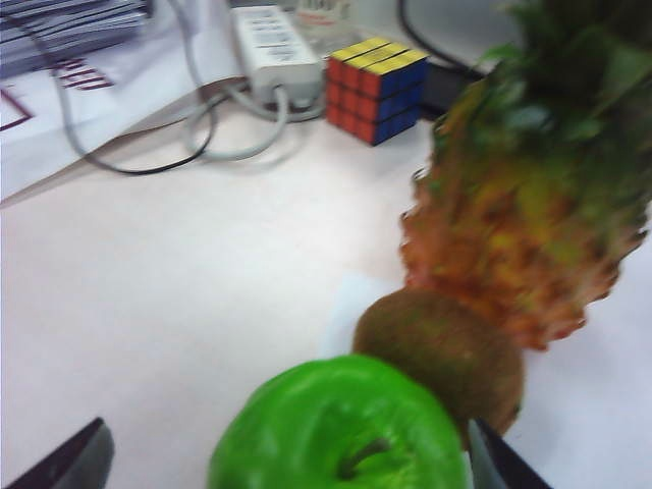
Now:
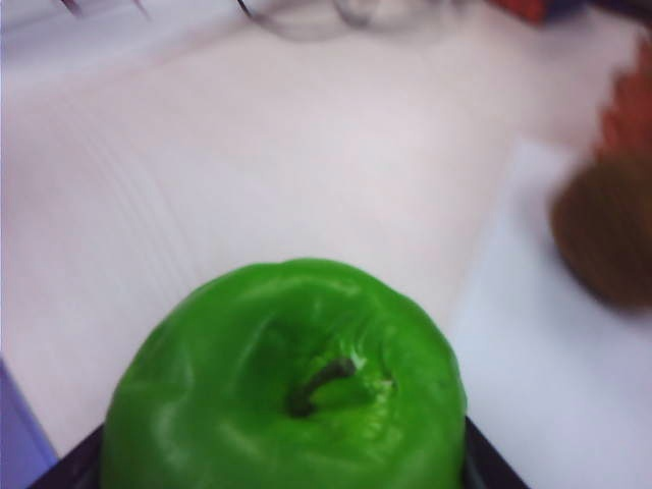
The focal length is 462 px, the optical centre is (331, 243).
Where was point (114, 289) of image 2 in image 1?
out of view
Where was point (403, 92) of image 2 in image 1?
[240, 225]
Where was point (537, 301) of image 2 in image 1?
hidden
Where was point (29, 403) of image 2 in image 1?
out of view
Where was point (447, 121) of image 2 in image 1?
[280, 254]
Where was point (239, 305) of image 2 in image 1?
moved
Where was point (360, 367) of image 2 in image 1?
moved
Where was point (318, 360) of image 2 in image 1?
moved
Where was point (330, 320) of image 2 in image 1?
moved
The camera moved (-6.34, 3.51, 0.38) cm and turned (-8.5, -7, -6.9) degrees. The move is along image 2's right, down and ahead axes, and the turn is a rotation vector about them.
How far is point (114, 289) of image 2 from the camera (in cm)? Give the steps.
Match in image 1: out of view, so can't triangulate
Depth ≈ 19.5 cm
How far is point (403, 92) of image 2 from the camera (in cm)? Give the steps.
Match in image 1: (240, 225)
Lens distortion: small
With the camera's turn undone = (240, 225) rotated by (8.5, 7, 6.9) degrees = (303, 149)
Parallax in x = 303 − 403 = -100 px
Pixels from centre = 303 − 331 = -28 px
Depth = (focal length × move right − pixels from centre × move ahead) / parallax = (462 × (-6.34) − (-28) × 0.38) / (-100) = (-2929.08 − (-10.64)) / (-100) = -2918.44 / (-100) = 29.2 cm
